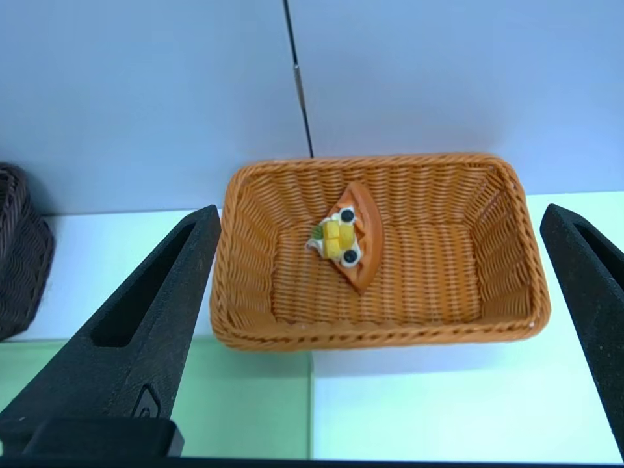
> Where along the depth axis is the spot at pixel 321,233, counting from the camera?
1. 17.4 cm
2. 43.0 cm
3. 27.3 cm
2. 43.0 cm
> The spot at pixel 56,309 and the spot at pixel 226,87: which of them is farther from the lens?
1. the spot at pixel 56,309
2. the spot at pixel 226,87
1. the spot at pixel 56,309
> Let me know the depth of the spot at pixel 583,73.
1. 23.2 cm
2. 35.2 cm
2. 35.2 cm
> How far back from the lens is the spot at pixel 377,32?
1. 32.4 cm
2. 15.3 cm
1. 32.4 cm
